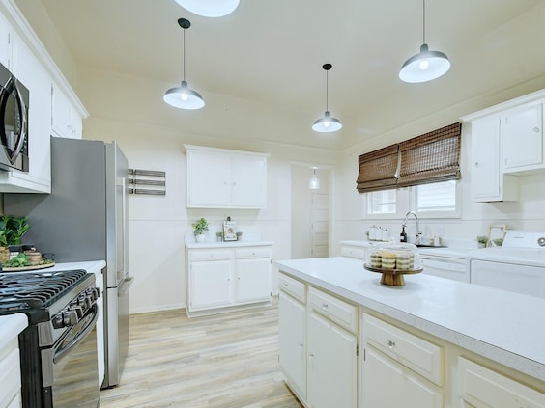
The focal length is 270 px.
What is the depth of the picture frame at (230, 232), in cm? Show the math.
Endpoints: (229, 220), (229, 241)
Physical size: about 33.7 cm
Apparent size = 241 - 220 = 21 px
Distance from the camera = focal length * physical size / apparent size = 270 * 33.7 / 21 = 433.3 cm
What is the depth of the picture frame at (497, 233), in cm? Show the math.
Endpoints: (496, 224), (496, 246)
Physical size: about 24.1 cm
Apparent size = 246 - 224 = 22 px
Distance from the camera = focal length * physical size / apparent size = 270 * 24.1 / 22 = 295.8 cm
